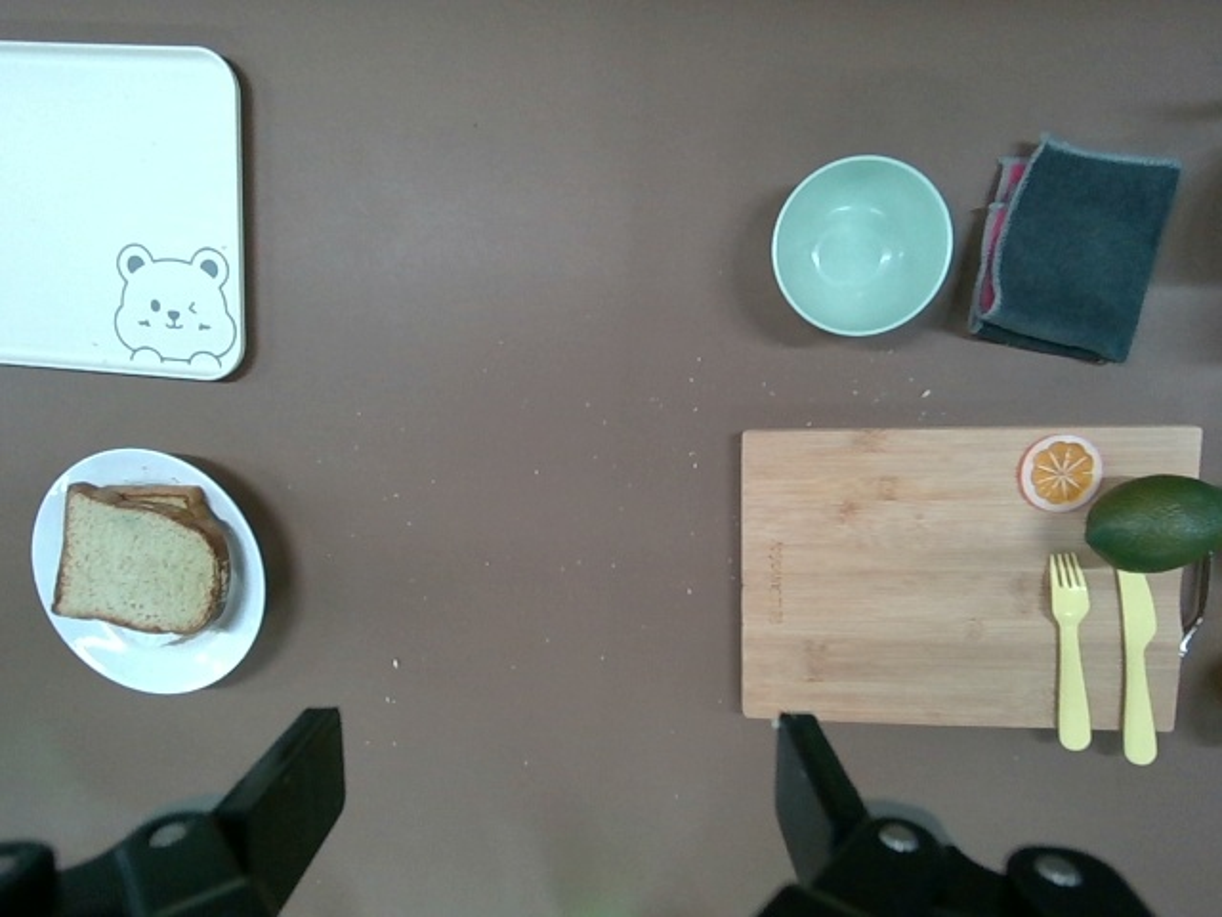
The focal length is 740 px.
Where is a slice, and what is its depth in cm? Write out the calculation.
Pixel: (140, 558)
Opposite edges: (63, 547), (228, 579)
Size in pixels = √((228 − 63)² + (579 − 547)²) = 168 px
True size ≈ 14.2 cm
Distance = focal length × true size ÷ size in pixels = 740 × 14.2 ÷ 168 = 62.5 cm
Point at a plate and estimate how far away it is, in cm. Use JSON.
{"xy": [151, 669], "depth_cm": 67.1}
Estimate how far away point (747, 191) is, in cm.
55.9
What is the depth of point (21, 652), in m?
0.719
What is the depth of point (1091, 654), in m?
0.561
